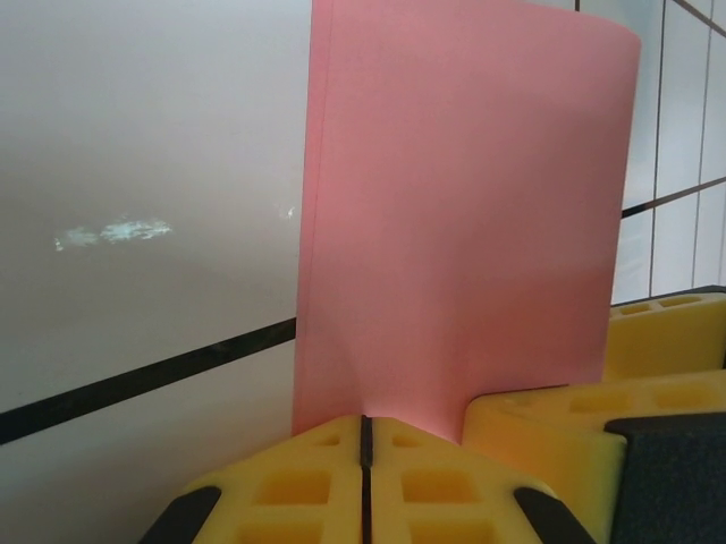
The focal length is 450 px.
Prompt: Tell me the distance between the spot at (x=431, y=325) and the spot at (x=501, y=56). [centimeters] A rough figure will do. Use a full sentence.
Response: The real-world distance between the spot at (x=431, y=325) and the spot at (x=501, y=56) is approximately 7 cm.

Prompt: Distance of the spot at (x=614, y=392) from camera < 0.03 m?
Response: no

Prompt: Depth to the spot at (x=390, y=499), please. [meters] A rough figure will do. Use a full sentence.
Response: The estimated depth of the spot at (x=390, y=499) from the camera is 0.06 m.

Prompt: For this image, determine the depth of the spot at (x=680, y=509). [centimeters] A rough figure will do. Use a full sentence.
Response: Relative to the camera, the spot at (x=680, y=509) sits at a depth of 6 cm.

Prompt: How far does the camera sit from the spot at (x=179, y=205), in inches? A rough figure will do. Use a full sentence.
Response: The distance between the lens and the spot at (x=179, y=205) is 3 in.

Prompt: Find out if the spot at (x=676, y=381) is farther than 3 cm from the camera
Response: yes

